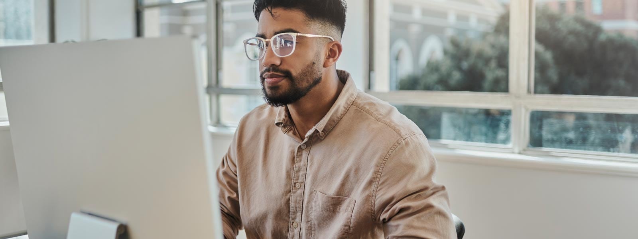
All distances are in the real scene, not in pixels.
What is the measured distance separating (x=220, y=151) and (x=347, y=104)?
1792 mm

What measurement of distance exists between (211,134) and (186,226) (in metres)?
2.40

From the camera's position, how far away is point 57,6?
128 inches

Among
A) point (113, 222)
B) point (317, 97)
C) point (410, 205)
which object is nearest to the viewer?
point (113, 222)

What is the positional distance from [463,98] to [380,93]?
0.42 metres

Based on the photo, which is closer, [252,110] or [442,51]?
[252,110]

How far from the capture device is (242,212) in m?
1.40

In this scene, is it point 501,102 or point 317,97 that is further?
point 501,102

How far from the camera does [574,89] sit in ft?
6.81

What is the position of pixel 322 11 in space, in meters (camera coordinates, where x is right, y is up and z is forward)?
(0.01, 0.29, 1.37)

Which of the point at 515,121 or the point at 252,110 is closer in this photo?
the point at 252,110

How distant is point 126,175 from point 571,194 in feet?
5.52

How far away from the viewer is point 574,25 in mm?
2070

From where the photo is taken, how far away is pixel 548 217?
1.95 metres

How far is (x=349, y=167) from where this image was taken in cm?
122

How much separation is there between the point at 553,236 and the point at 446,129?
2.23ft

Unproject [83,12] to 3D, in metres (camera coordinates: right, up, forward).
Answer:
(-1.45, 0.66, 3.16)

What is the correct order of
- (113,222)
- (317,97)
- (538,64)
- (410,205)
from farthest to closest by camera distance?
(538,64)
(317,97)
(410,205)
(113,222)

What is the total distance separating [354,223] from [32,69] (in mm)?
724

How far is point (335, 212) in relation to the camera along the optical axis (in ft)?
4.01

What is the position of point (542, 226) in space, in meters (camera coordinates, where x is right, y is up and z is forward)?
(0.85, -0.41, 1.97)

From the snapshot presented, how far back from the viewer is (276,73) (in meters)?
1.31

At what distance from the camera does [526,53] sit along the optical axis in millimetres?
2158
